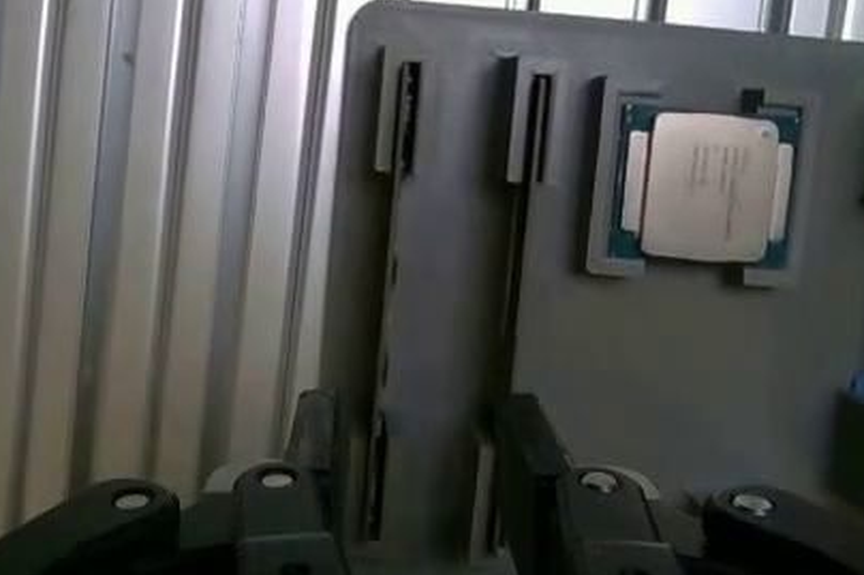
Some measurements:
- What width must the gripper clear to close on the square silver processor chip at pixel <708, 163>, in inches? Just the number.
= 1.5
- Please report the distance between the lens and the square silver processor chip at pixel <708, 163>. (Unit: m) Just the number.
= 0.243
